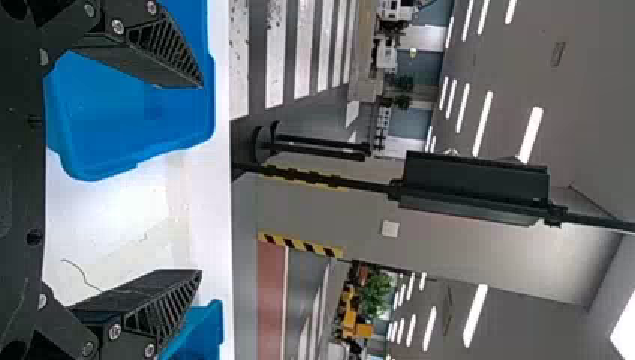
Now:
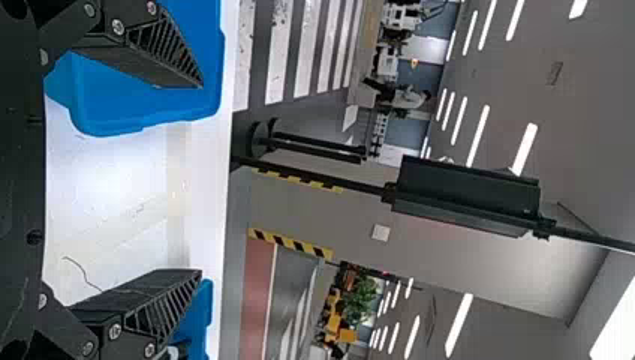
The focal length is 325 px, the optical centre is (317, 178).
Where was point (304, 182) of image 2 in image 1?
[310, 183]
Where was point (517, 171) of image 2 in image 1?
[524, 159]
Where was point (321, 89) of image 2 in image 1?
[320, 87]
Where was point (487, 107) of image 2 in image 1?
[490, 92]
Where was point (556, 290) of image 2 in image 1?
[572, 275]
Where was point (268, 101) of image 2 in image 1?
[268, 105]
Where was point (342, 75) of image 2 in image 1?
[341, 72]
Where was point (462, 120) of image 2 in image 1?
[465, 107]
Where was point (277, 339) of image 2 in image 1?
[295, 339]
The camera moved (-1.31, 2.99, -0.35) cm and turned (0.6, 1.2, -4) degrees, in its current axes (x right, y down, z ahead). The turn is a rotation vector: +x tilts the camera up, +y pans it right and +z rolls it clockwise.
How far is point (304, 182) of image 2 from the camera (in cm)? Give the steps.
Same point in image 1: (310, 183)
Lens distortion: small
Without the rotation = (310, 183) rotated by (-0.6, -1.2, 4) degrees = (303, 186)
Disparity in y = 186 - 182 = 4 px, too small to triangulate
Depth by eye ≈ 269.5 cm
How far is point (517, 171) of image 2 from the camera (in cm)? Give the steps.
Same point in image 1: (524, 159)
Lens distortion: small
Without the rotation = (524, 159) rotated by (-0.6, -1.2, 4) degrees = (515, 177)
Disparity in y = 177 - 171 = 6 px, too small to triangulate
Depth by eye ≈ 398.6 cm
